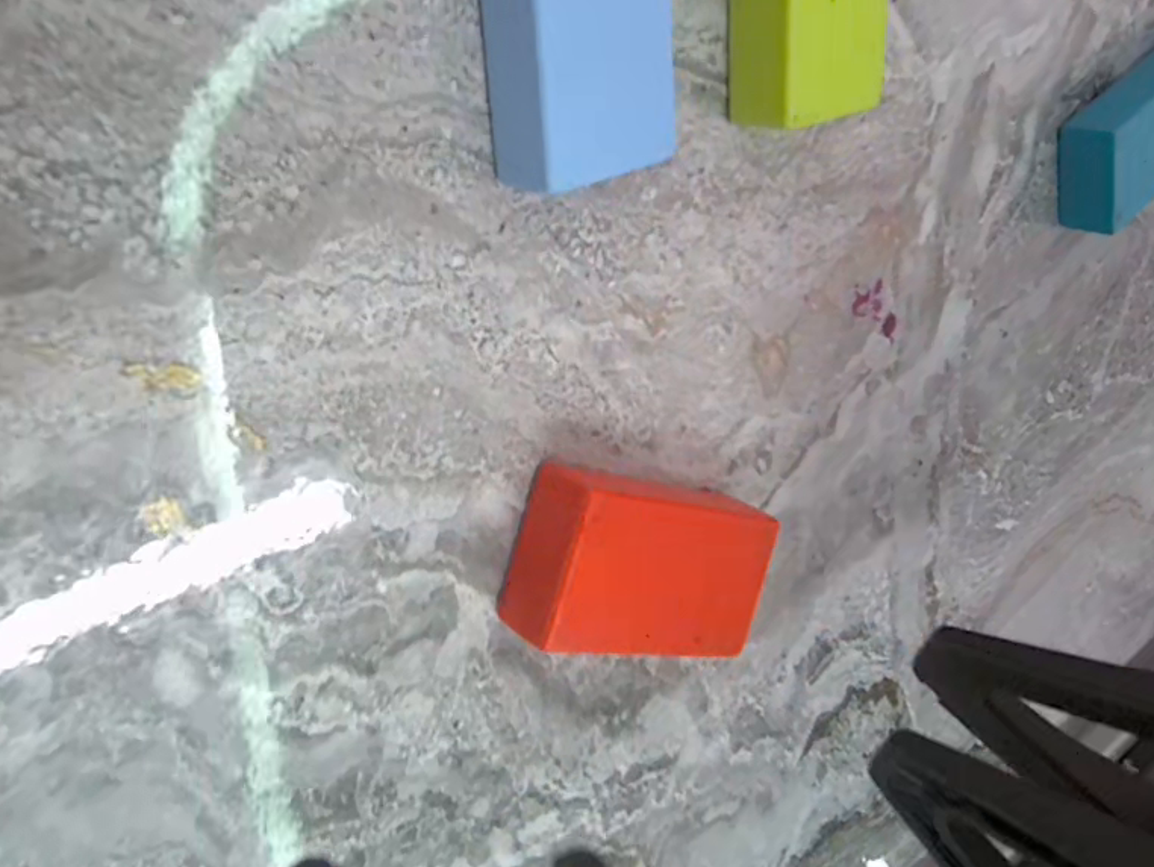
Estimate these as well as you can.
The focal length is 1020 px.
Planning a pinch grasp on the red block: how wide is it? No need to be exact.
=> About 3 centimetres
How far away from the viewer does the red block sit? No need to be exact.
=> About 19 centimetres
